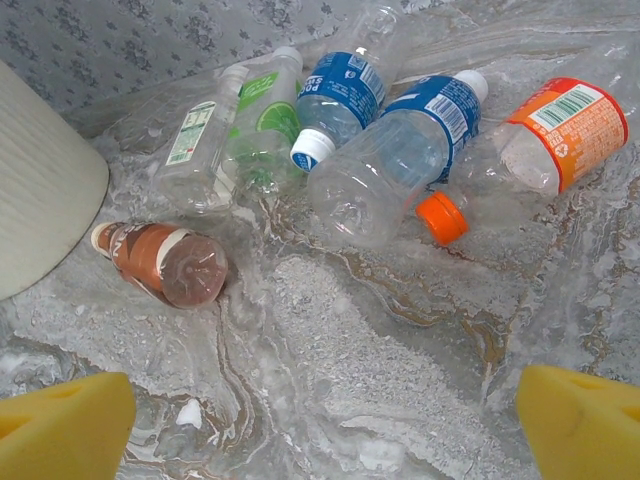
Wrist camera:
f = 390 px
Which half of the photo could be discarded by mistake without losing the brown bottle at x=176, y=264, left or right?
right
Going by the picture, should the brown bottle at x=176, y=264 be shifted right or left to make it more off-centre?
left
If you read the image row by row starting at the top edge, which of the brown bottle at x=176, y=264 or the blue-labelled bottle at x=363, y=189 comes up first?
the blue-labelled bottle
